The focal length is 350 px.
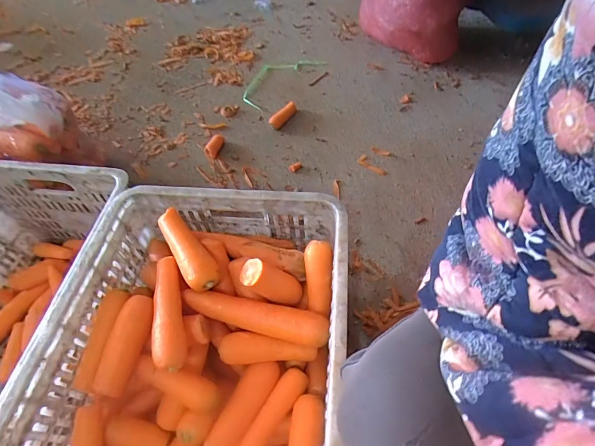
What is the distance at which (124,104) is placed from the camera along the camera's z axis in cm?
92.3

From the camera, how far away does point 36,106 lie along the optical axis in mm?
587

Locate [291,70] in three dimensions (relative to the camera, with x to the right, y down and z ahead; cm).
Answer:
(-1.5, -42.3, 95.0)

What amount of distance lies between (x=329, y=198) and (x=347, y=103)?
0.571 metres

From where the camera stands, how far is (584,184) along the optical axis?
0.490 ft

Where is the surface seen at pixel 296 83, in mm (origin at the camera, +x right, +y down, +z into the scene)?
(-2, -387, 953)

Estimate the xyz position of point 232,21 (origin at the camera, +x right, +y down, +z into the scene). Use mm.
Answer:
(-169, -528, 897)

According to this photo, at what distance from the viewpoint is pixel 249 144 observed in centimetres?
89.2

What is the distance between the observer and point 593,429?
0.169m

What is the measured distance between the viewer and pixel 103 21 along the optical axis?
2.969 ft

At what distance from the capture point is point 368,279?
0.720 m

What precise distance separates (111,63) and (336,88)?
2.032ft

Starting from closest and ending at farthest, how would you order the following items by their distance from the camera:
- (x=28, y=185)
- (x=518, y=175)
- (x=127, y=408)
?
(x=518, y=175) < (x=127, y=408) < (x=28, y=185)

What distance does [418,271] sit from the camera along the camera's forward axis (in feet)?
2.395

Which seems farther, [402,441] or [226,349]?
[226,349]

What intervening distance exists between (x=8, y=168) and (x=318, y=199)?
1.627ft

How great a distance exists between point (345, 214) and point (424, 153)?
1.718ft

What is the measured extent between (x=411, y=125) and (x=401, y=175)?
0.174m

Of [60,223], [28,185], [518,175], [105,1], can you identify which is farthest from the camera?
[105,1]

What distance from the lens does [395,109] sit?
971 mm

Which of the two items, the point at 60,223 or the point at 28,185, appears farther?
the point at 60,223

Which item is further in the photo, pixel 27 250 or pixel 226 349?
pixel 27 250

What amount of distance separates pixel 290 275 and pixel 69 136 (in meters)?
0.509
